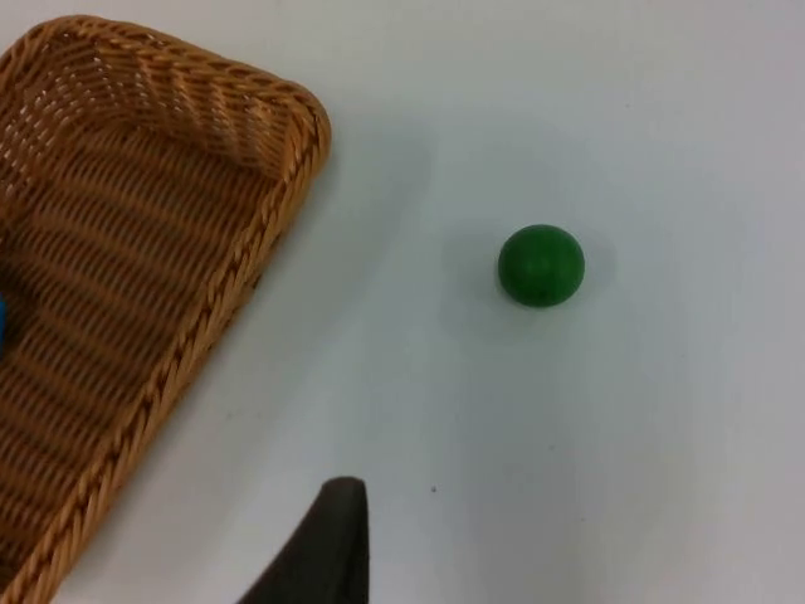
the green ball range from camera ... 383 mm
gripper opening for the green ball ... 45 mm
